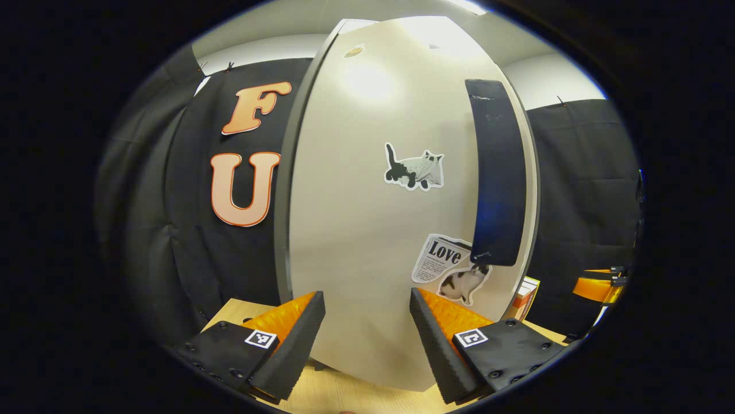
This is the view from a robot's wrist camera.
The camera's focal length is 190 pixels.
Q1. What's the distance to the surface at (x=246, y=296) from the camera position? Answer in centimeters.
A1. Roughly 63.0 centimeters from the viewpoint.

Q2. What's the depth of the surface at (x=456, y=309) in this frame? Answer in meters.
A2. Close to 0.099 meters.

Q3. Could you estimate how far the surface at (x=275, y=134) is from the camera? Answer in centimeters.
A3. The surface at (x=275, y=134) sits about 59.7 centimeters away.

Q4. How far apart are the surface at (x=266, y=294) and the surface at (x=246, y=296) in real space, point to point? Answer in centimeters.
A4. Best guess: 12.4 centimeters.

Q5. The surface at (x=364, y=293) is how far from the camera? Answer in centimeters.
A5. Maybe 15.9 centimeters.

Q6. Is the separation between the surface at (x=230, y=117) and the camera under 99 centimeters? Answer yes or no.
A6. yes

